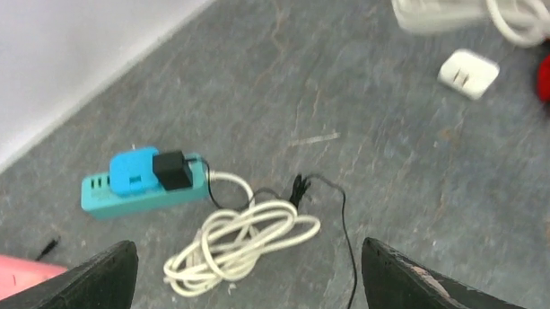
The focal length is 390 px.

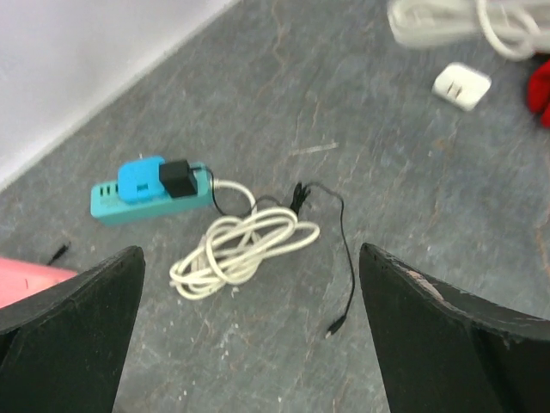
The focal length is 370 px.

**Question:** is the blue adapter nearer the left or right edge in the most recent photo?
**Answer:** left

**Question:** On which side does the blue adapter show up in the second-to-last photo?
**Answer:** left

